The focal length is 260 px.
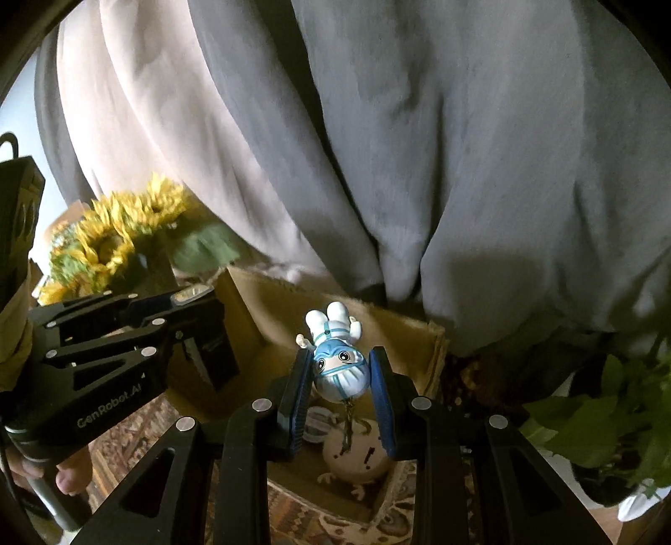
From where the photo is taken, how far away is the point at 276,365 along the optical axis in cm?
32.3

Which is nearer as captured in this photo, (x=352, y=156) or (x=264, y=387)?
(x=352, y=156)

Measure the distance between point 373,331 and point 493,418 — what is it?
157mm

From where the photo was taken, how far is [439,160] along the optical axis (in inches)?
6.63

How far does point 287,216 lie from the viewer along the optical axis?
0.352 m

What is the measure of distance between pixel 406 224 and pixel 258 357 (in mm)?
258

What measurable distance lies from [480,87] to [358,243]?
0.566 ft

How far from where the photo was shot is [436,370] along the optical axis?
0.162 meters

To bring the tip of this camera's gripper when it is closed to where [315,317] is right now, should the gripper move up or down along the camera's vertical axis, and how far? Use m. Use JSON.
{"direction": "up", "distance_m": 0.021}

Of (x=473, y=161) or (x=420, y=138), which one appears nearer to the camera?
(x=473, y=161)

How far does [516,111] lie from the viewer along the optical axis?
74mm

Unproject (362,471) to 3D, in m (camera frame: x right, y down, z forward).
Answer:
(0.020, 0.172, 0.196)

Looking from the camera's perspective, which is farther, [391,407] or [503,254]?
[503,254]

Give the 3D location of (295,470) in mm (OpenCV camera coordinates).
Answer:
(-47, 188, 214)

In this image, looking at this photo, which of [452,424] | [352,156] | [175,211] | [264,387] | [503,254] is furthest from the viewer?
[264,387]

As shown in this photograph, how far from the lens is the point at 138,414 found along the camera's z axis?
27.4 cm

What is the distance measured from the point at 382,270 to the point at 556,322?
235mm

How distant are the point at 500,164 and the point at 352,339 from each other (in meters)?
0.115

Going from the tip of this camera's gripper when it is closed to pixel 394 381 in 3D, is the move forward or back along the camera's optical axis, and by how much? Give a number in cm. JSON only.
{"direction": "back", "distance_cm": 4.1}

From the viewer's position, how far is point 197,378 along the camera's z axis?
0.237 metres

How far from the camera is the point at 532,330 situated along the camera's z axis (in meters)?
0.247

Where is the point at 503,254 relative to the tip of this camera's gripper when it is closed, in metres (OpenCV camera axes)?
(0.101, -0.057, 0.009)

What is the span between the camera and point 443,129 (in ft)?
0.499

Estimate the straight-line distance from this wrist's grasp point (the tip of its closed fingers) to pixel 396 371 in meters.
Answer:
0.135

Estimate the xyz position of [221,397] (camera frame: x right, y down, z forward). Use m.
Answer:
(-0.146, 0.134, 0.271)

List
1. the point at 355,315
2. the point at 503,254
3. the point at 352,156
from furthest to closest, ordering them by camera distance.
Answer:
the point at 355,315 > the point at 352,156 > the point at 503,254

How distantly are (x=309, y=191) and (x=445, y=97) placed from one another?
129 millimetres
